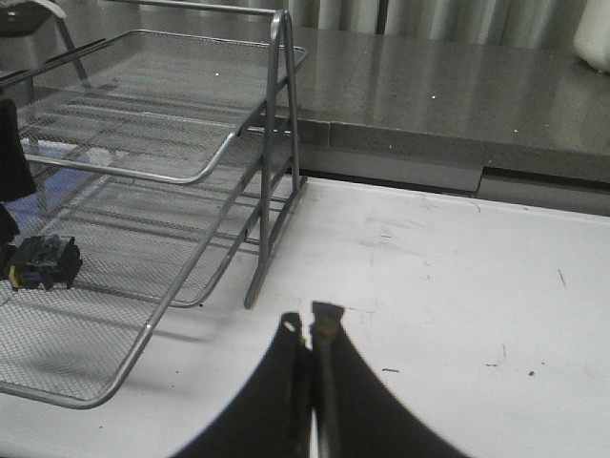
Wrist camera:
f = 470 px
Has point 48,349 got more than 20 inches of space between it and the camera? No
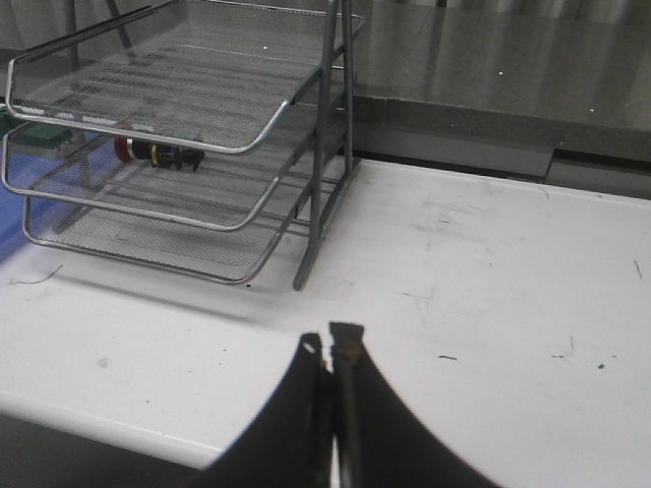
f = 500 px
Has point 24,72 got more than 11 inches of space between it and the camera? Yes
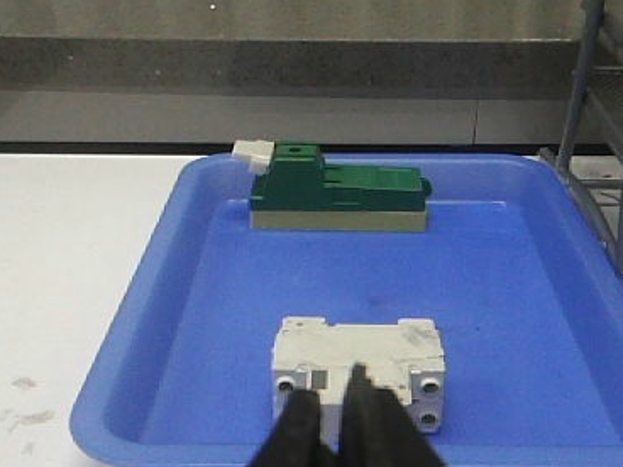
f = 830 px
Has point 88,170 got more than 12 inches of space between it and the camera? Yes
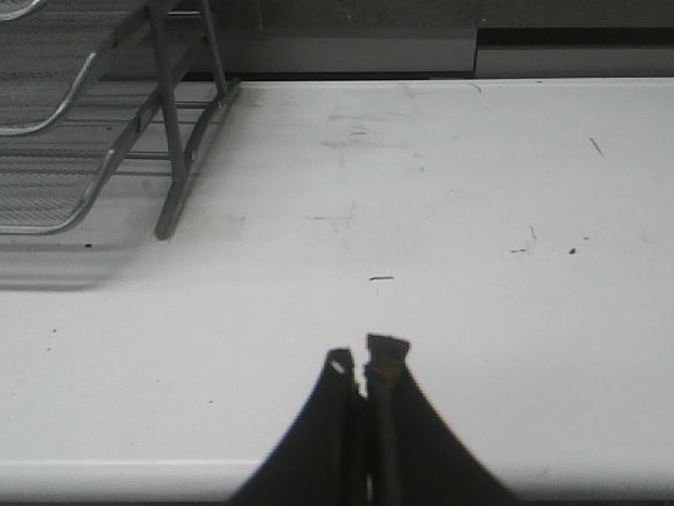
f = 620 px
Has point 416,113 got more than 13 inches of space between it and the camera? Yes
